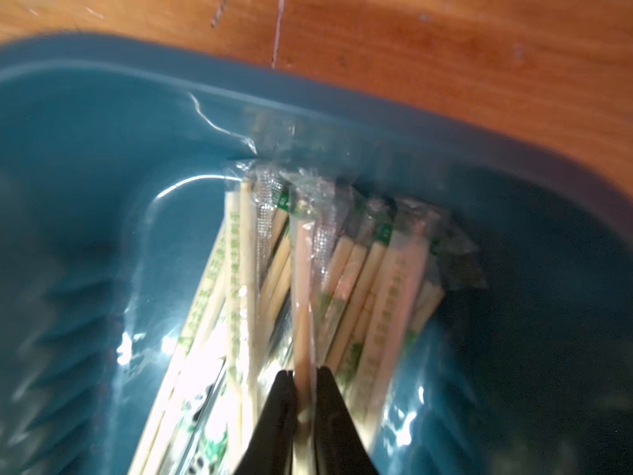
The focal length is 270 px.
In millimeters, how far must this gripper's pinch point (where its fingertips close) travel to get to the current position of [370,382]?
24

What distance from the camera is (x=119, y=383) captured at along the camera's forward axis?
0.12 m

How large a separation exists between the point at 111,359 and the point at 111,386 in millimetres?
13

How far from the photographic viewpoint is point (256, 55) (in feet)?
0.34

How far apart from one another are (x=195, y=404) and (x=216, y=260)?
0.06 m

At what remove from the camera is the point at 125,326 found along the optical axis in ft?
0.37

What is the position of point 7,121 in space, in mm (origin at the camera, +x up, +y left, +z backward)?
(23, 66, -53)

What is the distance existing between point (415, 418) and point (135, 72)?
144 millimetres

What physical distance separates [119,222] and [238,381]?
0.246 ft

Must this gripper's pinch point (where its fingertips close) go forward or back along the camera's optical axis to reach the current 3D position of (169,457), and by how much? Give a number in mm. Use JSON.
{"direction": "forward", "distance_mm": 18}

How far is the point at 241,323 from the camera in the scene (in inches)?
4.01

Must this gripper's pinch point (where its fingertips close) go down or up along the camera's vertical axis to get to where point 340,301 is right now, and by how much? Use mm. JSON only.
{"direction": "up", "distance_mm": 27}

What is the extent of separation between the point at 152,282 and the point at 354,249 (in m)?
0.09

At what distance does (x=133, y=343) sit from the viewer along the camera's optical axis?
114 mm

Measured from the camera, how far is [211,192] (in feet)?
0.34

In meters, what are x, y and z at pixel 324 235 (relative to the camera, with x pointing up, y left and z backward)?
(0.001, -0.003, -0.096)

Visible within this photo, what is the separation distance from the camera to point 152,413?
0.373ft

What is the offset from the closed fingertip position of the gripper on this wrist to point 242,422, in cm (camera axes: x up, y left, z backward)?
(-2.1, 2.6, -1.1)

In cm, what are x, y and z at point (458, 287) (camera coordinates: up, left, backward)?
(-1.7, -5.2, -10.2)

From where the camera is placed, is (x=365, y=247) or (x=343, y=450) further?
(x=365, y=247)

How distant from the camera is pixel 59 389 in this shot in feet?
0.31

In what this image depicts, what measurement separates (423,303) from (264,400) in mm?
73

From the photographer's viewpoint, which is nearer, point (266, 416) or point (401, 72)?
point (266, 416)

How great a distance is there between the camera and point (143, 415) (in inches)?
4.68

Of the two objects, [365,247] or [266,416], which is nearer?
[266,416]
